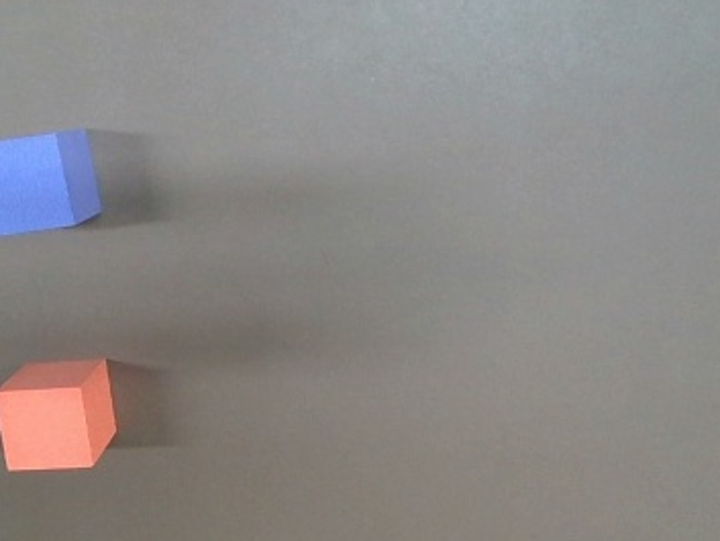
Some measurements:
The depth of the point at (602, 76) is 549 millimetres.
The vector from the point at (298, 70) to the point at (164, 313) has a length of 203 millimetres.
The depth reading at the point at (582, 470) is 619 millimetres.
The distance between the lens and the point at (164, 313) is 586 millimetres.
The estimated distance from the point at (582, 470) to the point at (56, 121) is 473 millimetres.
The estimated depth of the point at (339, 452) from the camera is 613 millimetres.
